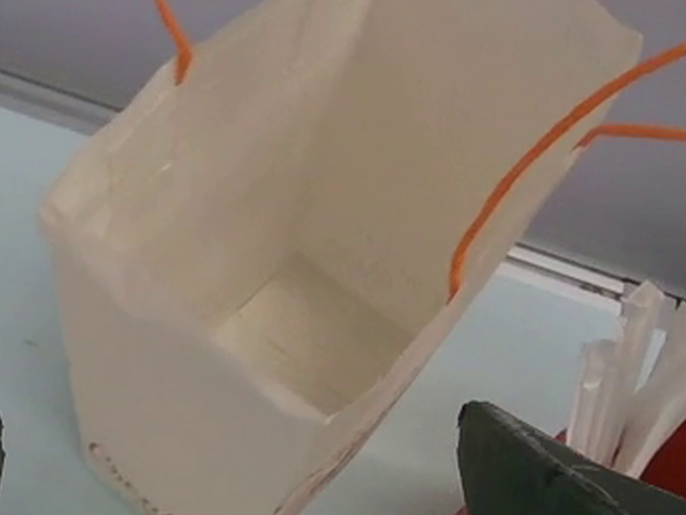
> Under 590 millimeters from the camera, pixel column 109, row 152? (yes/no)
Yes.
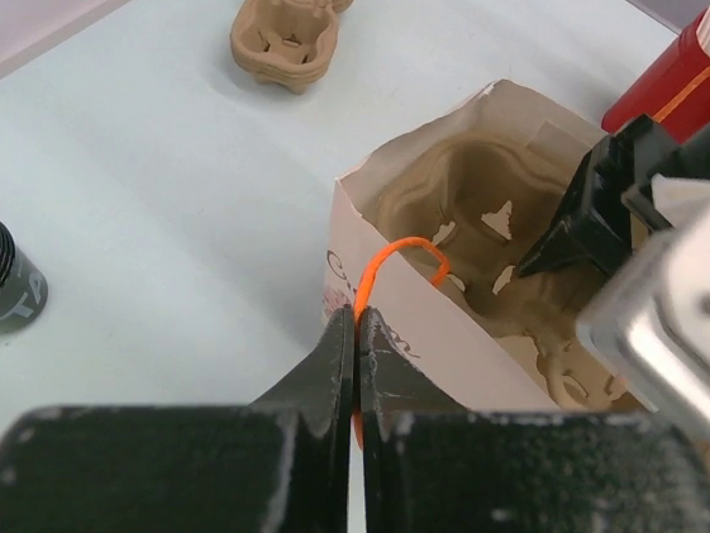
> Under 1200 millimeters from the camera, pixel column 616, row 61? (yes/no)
Yes.
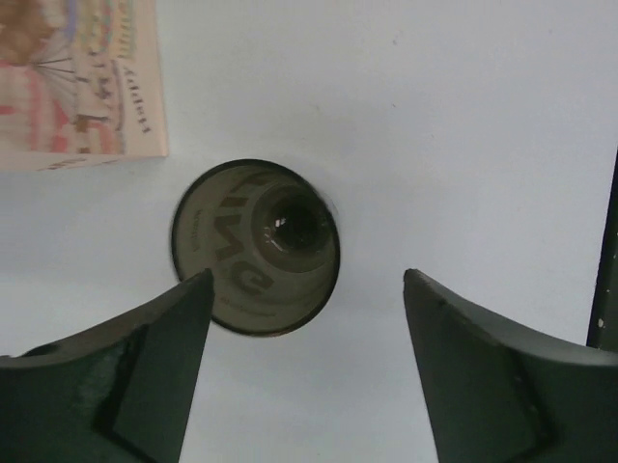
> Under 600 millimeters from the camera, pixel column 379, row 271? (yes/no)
Yes.
